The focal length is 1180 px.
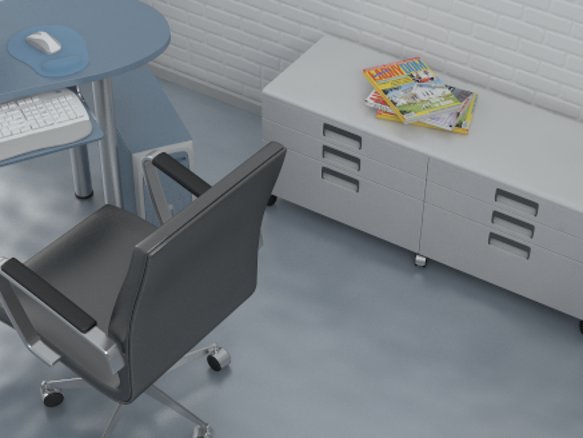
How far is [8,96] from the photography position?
3.39 meters

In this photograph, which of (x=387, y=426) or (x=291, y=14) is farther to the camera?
(x=291, y=14)

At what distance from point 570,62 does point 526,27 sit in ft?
0.59

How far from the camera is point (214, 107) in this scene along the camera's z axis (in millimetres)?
4638

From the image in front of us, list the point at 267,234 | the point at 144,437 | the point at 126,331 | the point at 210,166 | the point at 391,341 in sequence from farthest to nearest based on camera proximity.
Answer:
1. the point at 210,166
2. the point at 267,234
3. the point at 391,341
4. the point at 144,437
5. the point at 126,331

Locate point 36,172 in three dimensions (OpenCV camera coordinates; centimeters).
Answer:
(-89, -17, 432)

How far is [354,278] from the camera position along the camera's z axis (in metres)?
3.92

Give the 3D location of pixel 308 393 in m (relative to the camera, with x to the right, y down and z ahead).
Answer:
(0.05, 0.52, 3.55)

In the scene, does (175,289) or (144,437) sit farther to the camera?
(144,437)

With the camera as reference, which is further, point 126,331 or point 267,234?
point 267,234

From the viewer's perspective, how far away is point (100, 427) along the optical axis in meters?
3.46

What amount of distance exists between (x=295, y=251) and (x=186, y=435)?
83cm

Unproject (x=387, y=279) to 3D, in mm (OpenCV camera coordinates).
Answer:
(319, 201, 3918)

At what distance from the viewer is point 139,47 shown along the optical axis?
11.7 feet

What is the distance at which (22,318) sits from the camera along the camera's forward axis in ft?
10.2

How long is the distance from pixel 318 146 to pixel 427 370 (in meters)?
0.82

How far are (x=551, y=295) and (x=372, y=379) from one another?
25.1 inches

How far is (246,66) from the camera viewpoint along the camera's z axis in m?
4.53

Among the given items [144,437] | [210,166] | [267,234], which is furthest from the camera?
[210,166]

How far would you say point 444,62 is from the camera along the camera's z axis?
4004 millimetres

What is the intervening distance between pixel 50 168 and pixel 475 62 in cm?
157

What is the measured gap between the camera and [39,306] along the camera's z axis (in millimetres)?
3193

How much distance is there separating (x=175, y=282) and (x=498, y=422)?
1.15 m
